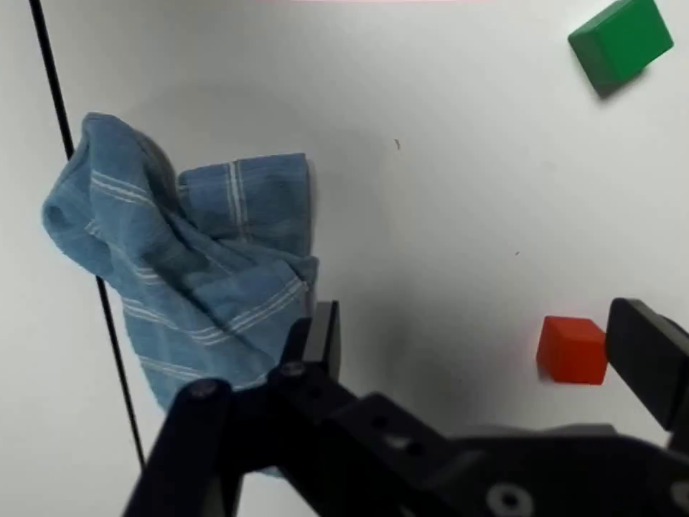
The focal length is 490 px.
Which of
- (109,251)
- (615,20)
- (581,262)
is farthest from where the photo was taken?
(581,262)

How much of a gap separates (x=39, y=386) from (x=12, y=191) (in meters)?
0.20

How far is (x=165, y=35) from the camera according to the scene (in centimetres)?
42.9

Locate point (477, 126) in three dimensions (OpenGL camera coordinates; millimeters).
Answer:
(122, 121, -443)

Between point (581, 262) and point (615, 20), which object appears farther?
point (581, 262)

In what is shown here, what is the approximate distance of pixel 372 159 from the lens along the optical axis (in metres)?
0.45

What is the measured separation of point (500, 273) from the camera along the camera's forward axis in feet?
1.58

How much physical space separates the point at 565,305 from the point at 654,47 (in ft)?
0.81

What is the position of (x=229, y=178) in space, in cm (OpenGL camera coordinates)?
(-9.6, 6.8, -42.1)

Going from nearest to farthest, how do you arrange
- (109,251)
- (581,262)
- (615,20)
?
(615,20)
(109,251)
(581,262)

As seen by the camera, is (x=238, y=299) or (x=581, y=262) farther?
(x=581, y=262)

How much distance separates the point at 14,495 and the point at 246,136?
0.48 meters

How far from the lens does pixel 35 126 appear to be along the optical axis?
45.2 centimetres

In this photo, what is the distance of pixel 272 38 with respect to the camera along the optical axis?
0.43 metres

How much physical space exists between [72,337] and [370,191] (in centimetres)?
33.2

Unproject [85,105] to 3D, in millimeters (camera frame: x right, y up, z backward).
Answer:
(-227, 135, -446)

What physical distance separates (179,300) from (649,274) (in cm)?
44.8

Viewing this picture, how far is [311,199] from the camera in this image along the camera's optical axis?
466mm

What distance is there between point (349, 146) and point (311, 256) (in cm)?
11.0

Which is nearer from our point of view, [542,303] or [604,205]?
[604,205]

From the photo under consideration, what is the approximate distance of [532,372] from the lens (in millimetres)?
513

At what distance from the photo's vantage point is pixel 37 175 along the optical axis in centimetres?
46.4

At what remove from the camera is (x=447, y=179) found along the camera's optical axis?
1.500 feet
